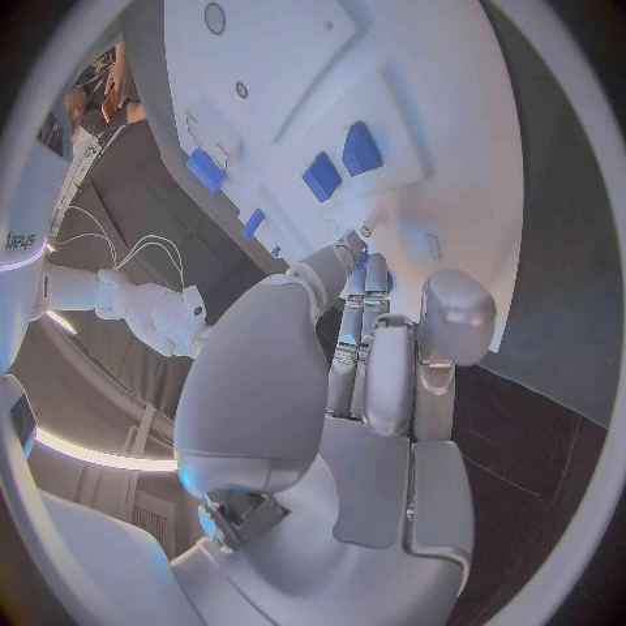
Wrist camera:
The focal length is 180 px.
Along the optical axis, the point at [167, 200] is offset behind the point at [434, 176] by 810 mm.
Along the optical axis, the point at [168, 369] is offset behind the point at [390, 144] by 1042 mm.
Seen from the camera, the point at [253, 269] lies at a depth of 1322 mm.
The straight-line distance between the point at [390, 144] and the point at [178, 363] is 1623 mm.
